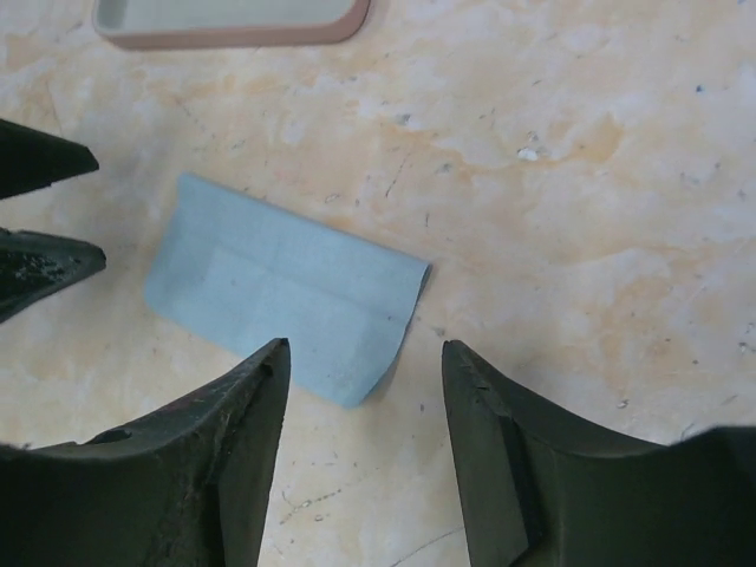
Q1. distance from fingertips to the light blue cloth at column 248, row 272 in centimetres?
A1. It's 9.3 cm.

